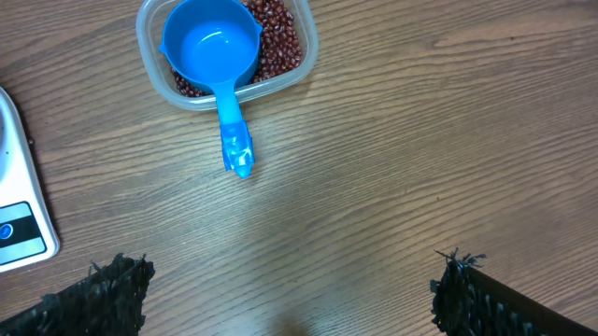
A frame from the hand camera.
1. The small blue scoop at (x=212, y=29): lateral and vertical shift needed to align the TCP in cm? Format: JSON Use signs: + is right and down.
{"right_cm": -9.0, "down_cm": -7.1}
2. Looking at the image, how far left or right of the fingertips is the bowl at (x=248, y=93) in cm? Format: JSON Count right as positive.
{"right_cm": -4.7}
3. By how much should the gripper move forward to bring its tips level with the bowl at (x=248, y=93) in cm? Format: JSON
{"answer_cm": 21.6}
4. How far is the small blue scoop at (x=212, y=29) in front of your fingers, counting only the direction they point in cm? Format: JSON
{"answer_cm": 27.8}
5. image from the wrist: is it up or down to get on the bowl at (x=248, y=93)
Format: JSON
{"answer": "up"}
